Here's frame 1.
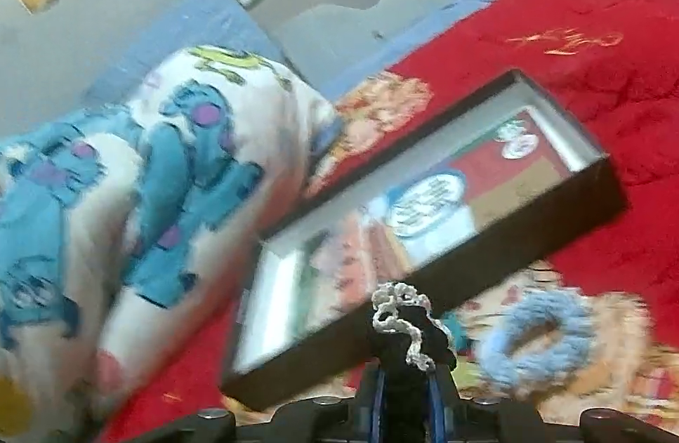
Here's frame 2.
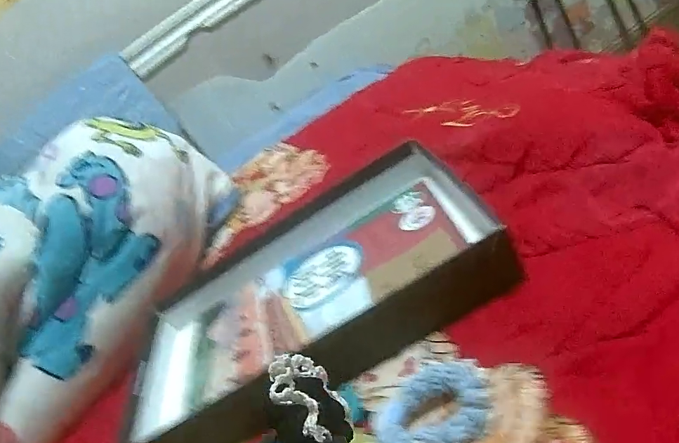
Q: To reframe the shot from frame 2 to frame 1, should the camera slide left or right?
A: Left
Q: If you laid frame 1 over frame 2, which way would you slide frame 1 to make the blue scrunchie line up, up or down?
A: Down
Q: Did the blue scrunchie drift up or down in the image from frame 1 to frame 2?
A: Down
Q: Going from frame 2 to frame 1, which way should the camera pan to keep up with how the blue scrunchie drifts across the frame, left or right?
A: Right
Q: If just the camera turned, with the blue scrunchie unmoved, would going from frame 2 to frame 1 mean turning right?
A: No
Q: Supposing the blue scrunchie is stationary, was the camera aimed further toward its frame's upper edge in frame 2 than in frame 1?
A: Yes
